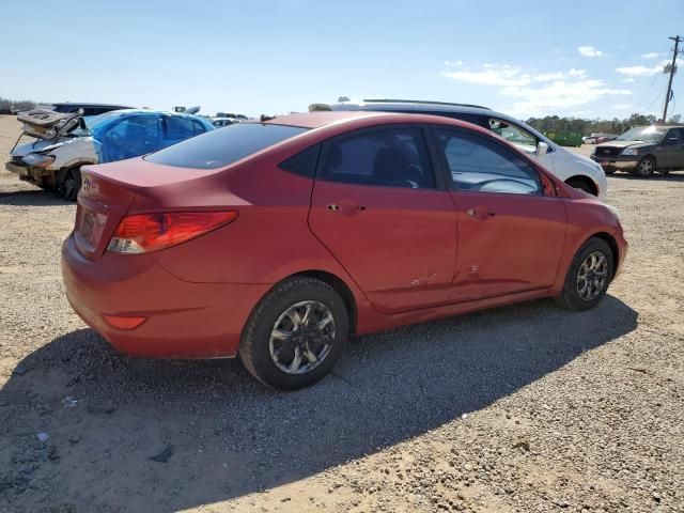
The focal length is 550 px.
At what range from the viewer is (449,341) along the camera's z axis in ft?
13.9

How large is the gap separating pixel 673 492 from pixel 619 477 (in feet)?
0.78

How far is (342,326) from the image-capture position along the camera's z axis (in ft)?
11.4

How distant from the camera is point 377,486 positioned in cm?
260

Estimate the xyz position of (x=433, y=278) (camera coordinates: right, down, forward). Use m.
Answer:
(0.64, 0.15, 3.86)

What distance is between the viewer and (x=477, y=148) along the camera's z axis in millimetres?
4223

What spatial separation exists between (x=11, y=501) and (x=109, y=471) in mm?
400

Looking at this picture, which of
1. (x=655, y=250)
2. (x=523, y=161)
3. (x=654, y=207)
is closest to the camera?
(x=523, y=161)

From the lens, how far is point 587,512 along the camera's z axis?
248cm

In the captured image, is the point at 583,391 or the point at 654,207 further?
the point at 654,207

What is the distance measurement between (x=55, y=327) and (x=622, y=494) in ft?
12.5

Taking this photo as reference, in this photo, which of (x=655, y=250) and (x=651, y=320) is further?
(x=655, y=250)

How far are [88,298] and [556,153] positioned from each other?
25.1ft

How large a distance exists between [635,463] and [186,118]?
1098cm

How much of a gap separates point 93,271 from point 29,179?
8.28 metres

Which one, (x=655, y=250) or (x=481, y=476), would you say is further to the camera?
(x=655, y=250)

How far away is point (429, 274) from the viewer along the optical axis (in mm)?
3830

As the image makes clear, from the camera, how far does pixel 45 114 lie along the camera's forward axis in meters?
10.0

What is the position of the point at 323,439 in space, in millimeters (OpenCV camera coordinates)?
(-99, 973, 2938)

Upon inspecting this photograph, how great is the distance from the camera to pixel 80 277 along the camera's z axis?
120 inches

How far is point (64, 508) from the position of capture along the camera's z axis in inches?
92.7

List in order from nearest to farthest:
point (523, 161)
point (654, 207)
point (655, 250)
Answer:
point (523, 161) → point (655, 250) → point (654, 207)

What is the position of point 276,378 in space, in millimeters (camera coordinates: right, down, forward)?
(-388, 722, 3266)
